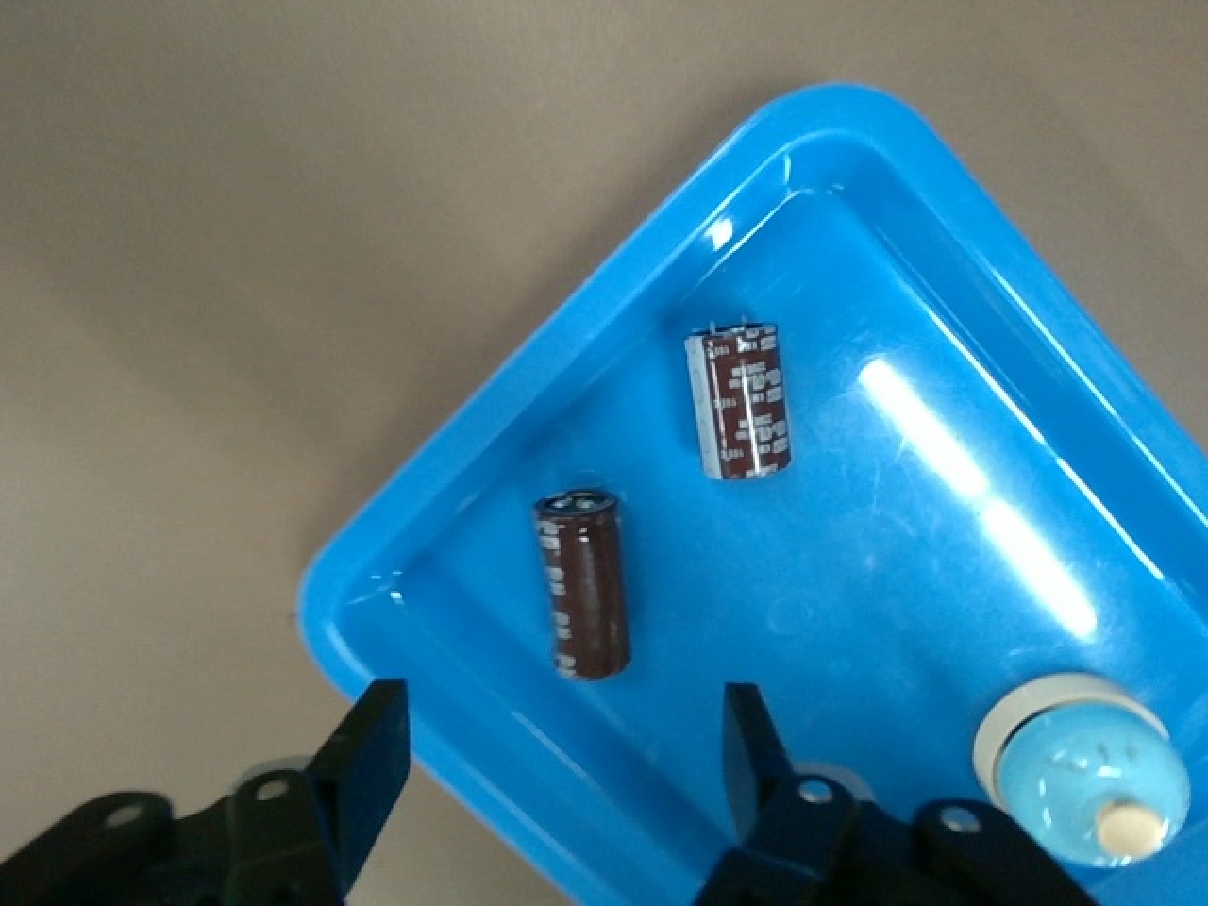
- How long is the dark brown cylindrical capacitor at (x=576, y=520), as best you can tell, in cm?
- 6.5 cm
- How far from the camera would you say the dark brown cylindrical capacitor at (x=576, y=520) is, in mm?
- 238 mm
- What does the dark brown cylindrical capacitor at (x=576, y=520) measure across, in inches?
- 1.0 in
